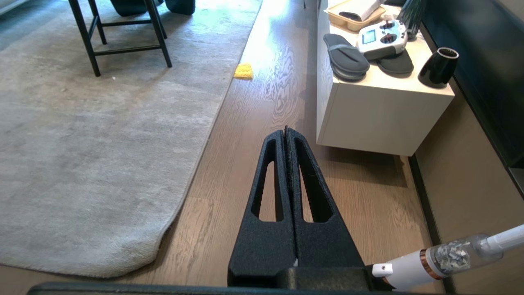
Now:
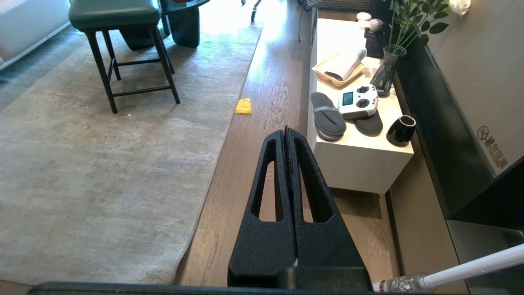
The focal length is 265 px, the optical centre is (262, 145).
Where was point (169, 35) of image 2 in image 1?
[163, 3]
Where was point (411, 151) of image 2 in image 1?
[451, 93]
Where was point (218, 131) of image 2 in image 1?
[214, 94]
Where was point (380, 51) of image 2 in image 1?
out of view
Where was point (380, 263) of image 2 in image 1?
[409, 236]
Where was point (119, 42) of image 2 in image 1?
[107, 9]
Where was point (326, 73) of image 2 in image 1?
[341, 13]
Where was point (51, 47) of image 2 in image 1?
[31, 12]
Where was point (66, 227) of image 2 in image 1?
[29, 194]
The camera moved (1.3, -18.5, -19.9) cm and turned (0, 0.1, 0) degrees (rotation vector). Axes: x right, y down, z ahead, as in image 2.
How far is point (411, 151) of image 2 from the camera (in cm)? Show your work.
Same point in image 1: (451, 93)
Lens distortion: small
With the camera's turn undone = (451, 93) rotated by (0, -0.1, 0) degrees = (450, 93)
Parallax in y = 93 - 151 = -58 px
Pixels from centre = 93 - 145 = -52 px
Depth = (focal length · move down - pixels from centre · move ahead) / parallax = (265 · (-18.5) - (-52) · (-19.9)) / (-58) = (-4902.5 - 1034.8) / (-58) = -5937.3 / (-58) = 102.4 cm
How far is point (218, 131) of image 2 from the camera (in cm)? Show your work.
Same point in image 1: (214, 94)
Lens distortion: small
With the camera's turn undone = (214, 94) rotated by (0, -0.1, 0) degrees = (214, 94)
Parallax in y = 94 - 131 = -37 px
Pixels from centre = 94 - 145 = -51 px
Depth = (focal length · move down - pixels from centre · move ahead) / parallax = (265 · (-18.5) - (-51) · (-19.9)) / (-37) = (-4902.5 - 1014.9) / (-37) = -5917.4 / (-37) = 159.9 cm
